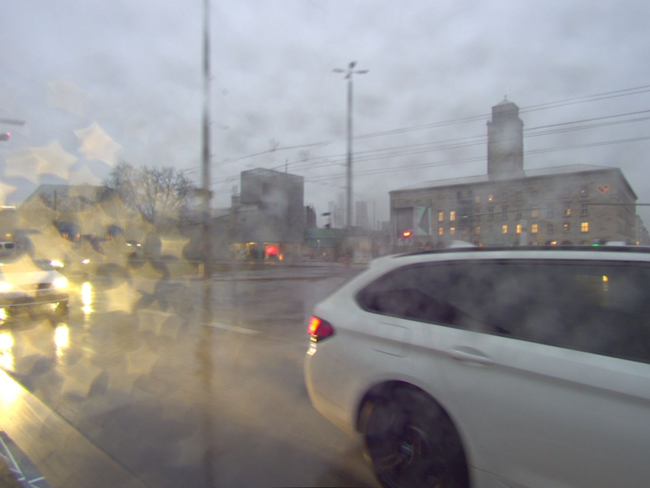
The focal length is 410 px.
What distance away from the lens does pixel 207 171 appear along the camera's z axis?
19.2 m

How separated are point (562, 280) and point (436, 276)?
2.27 feet

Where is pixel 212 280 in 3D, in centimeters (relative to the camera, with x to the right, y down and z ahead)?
(-510, 161, 1833)

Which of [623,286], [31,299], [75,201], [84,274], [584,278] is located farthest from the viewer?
[75,201]

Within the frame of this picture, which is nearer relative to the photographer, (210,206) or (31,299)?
(31,299)

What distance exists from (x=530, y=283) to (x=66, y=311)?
428 inches

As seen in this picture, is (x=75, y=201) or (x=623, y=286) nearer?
(x=623, y=286)

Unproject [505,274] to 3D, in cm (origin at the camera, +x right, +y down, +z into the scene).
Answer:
(100, 16, 226)

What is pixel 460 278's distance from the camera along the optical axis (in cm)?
238

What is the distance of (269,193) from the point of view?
61.8 metres

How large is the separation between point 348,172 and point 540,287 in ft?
92.1

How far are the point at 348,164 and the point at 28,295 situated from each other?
73.7 ft

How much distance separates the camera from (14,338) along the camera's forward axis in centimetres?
1044

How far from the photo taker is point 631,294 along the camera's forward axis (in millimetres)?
1801

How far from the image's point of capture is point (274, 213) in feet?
205

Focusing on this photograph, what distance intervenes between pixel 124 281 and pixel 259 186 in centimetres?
4162

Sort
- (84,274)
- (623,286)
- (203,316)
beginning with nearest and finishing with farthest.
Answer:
(623,286) < (203,316) < (84,274)

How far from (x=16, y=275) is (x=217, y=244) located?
5708 centimetres

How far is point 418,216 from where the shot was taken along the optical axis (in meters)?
67.1

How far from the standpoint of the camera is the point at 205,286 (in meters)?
19.0

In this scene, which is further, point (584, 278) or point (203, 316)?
point (203, 316)

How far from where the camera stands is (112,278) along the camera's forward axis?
22.3 metres

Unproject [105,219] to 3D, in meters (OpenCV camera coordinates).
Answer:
(-27.09, -2.92, 50.00)
